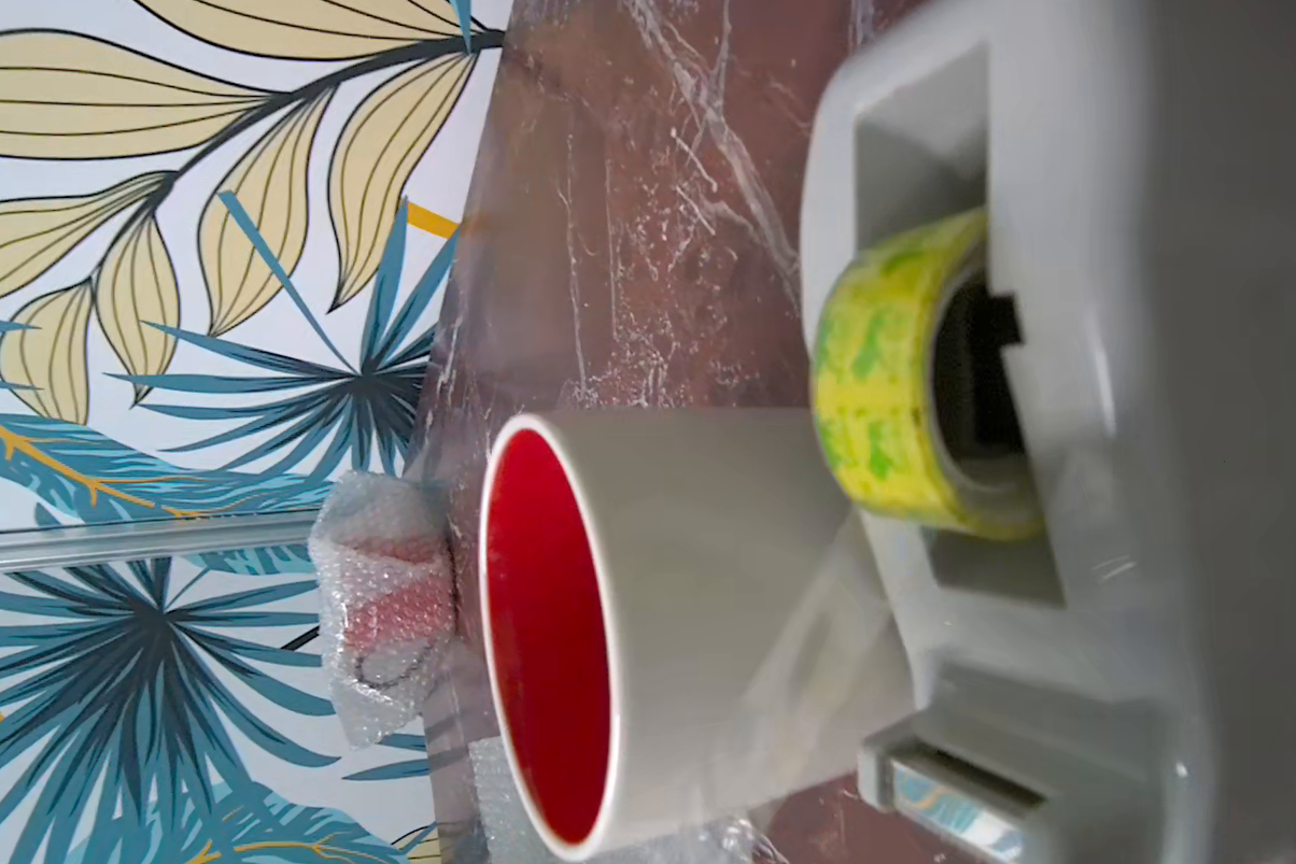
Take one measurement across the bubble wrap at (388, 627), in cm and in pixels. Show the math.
Physical span ≈ 20.6 cm
Opposite edges: (370, 473), (401, 727)
Span in pixels = √((401 - 370)² + (727 - 473)²) = 256 px
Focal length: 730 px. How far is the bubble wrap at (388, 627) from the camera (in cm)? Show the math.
Depth = focal length × physical span / span in pixels = 730 × 20.6 / 256 = 58.7 cm
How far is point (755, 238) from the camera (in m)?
0.208
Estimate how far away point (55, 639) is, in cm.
78.4
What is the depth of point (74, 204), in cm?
44.9
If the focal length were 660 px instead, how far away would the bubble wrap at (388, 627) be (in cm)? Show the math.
Depth = focal length × physical span / span in pixels = 660 × 20.6 / 256 = 53.1 cm
